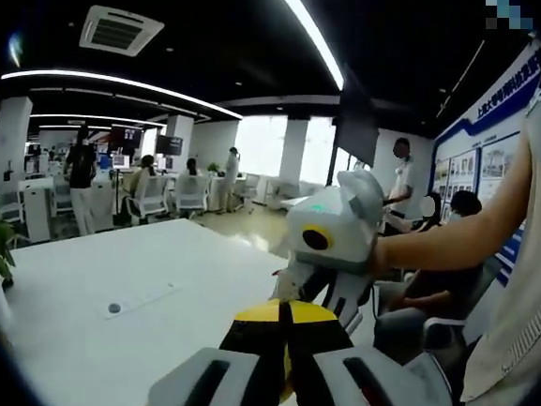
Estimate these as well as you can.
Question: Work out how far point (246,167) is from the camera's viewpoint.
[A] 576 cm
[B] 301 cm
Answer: A

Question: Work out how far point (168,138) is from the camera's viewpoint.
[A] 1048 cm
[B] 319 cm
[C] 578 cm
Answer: B

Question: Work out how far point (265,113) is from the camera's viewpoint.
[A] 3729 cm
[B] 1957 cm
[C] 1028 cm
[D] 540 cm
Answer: D

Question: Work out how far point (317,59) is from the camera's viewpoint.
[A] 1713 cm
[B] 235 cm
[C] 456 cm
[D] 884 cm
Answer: B

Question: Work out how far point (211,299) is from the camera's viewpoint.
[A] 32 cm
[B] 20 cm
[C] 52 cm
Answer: C

